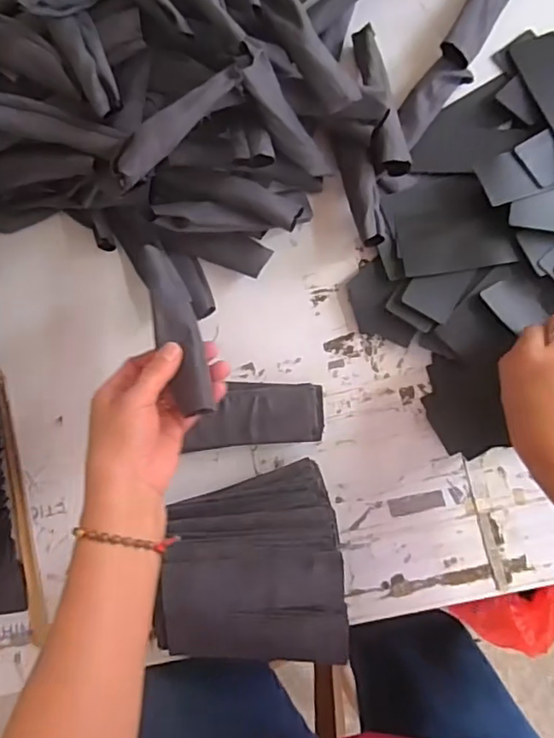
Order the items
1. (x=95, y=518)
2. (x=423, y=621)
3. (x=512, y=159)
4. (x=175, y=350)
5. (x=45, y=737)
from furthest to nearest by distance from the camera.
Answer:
(x=423, y=621) → (x=512, y=159) → (x=175, y=350) → (x=95, y=518) → (x=45, y=737)

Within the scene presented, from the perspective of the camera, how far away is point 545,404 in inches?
17.89

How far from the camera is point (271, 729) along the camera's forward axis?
0.55m

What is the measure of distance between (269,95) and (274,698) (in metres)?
0.57

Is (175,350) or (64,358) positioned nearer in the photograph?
(175,350)

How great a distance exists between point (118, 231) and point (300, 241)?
0.18 meters

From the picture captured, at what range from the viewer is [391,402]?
572 millimetres

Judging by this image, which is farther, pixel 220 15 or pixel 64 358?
pixel 64 358

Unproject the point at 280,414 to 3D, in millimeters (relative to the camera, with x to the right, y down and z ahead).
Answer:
(2, 41, 546)

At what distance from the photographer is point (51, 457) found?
0.58m

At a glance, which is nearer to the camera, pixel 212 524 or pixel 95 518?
pixel 95 518

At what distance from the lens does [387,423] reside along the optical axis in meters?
0.57

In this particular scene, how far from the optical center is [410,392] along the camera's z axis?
0.57m

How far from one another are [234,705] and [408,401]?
1.065 ft

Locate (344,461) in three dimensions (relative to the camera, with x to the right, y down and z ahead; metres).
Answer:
(0.063, 0.087, 0.573)

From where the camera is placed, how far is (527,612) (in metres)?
1.09

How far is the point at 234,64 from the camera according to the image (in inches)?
17.71

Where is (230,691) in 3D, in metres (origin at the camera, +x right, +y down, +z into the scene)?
(-0.046, 0.305, 0.580)

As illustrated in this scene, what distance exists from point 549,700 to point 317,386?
1.13 m

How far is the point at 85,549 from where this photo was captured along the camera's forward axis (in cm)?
38.9

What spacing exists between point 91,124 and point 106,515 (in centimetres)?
30.3

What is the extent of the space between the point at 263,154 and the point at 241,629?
1.308 feet

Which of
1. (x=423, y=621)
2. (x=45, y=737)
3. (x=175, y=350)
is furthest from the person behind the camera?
(x=423, y=621)
